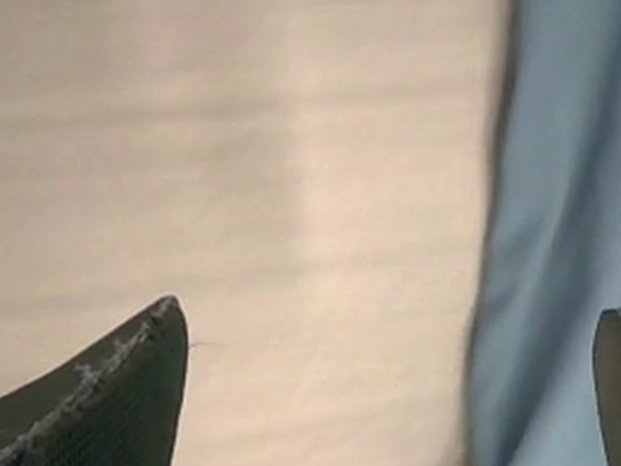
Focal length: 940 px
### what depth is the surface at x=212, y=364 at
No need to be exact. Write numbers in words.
three hundred seventy-one millimetres

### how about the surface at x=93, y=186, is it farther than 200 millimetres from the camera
yes

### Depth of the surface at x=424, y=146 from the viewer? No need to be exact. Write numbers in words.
three hundred seventy-two millimetres

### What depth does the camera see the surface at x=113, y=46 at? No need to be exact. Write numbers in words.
three hundred fifty-one millimetres

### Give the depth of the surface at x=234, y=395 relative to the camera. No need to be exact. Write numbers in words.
three hundred seventy-four millimetres

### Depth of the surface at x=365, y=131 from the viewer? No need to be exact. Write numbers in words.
three hundred sixty-eight millimetres

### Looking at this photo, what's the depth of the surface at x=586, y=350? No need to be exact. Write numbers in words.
three hundred eighty-five millimetres

